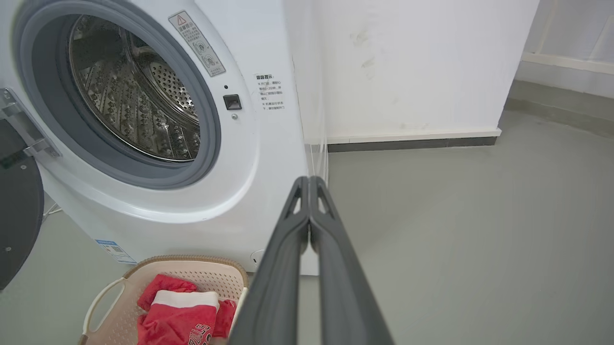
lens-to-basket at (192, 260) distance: 530 mm
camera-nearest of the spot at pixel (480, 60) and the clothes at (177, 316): The clothes at (177, 316)
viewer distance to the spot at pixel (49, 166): 460 mm
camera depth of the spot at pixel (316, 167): 492 mm
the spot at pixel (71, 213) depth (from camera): 544 mm
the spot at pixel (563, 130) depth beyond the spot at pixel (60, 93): 548 mm
